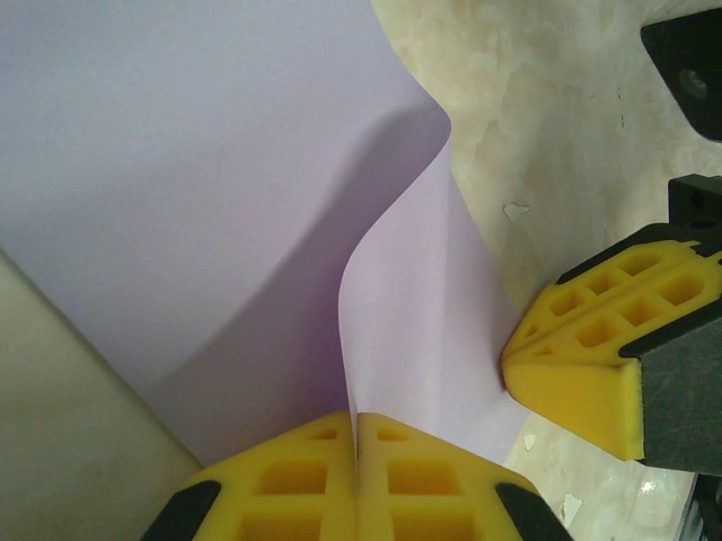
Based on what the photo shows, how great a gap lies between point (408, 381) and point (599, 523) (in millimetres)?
137

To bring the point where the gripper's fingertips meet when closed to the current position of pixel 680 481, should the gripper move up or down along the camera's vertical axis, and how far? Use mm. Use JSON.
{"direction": "down", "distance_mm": 83}

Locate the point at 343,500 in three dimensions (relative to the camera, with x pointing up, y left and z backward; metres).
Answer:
(-0.031, 0.001, -0.060)

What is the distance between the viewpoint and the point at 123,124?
7.5 cm

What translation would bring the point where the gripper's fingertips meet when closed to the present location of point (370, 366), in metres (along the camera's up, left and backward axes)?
(0.013, -0.003, -0.010)

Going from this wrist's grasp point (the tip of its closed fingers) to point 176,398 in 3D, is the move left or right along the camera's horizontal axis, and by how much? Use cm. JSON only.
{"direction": "left", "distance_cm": 3.2}

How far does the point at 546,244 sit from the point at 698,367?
0.068m

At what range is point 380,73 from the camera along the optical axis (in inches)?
4.46

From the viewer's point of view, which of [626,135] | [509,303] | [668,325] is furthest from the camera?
[626,135]

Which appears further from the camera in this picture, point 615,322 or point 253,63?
point 615,322

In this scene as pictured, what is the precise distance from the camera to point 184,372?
3.15 inches

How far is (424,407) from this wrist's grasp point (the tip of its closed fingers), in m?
0.028

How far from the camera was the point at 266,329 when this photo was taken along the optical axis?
0.090 meters

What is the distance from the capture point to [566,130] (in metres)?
0.177

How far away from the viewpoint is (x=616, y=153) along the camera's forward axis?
0.209 metres

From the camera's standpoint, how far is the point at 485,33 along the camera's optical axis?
14.4cm

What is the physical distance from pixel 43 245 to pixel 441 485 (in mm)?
73

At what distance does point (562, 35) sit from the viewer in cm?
17.8

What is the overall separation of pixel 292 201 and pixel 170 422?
49mm

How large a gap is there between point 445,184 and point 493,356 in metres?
0.056

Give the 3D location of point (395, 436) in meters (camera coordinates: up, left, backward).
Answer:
(-0.030, -0.008, -0.081)

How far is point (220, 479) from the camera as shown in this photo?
0.065m

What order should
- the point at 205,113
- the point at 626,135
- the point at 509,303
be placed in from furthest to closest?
the point at 626,135 > the point at 509,303 > the point at 205,113

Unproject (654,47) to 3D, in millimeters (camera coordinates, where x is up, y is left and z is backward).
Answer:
(63, -83, -121)

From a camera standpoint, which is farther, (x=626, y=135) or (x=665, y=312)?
(x=626, y=135)

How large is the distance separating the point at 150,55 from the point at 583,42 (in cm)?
18.8

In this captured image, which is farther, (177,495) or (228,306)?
(228,306)
